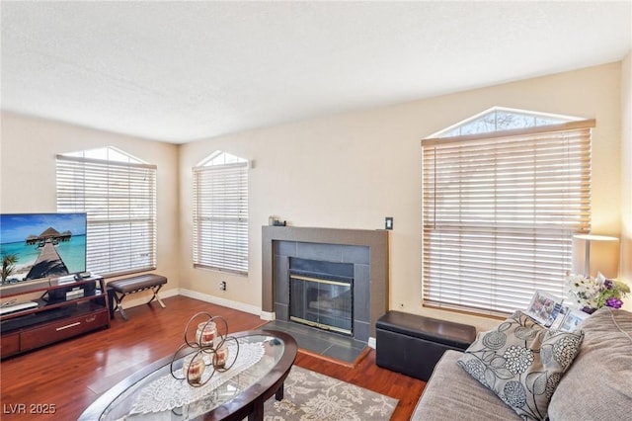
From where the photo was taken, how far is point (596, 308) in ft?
6.06

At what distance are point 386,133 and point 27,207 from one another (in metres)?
4.18

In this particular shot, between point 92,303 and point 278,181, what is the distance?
110 inches

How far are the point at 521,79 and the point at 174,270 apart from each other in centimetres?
527

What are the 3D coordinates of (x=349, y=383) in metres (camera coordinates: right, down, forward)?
(0.28, 1.45, 2.49)

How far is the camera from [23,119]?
3.39m

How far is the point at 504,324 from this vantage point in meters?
1.89

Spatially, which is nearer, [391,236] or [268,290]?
[391,236]

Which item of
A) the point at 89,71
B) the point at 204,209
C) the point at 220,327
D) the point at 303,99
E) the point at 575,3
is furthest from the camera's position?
the point at 204,209

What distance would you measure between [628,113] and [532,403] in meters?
2.04

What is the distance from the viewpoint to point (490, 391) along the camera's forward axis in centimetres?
160

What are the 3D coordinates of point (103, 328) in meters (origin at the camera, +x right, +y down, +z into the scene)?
(-2.59, 1.43, 3.61)

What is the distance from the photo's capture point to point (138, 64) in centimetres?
219

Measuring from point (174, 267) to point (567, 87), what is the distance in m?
5.48

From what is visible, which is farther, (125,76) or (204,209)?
(204,209)

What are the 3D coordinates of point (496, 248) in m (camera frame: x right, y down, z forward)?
(1.60, 0.34, 2.63)

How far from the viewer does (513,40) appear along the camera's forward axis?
1.89 metres

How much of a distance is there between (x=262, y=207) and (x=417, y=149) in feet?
7.02

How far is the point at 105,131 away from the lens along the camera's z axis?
13.4 ft

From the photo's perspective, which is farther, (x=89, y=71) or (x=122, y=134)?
(x=122, y=134)

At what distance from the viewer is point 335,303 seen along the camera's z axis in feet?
11.4

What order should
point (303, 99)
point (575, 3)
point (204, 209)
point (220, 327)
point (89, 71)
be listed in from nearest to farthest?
point (575, 3)
point (89, 71)
point (303, 99)
point (220, 327)
point (204, 209)

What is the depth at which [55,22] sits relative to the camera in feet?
5.55
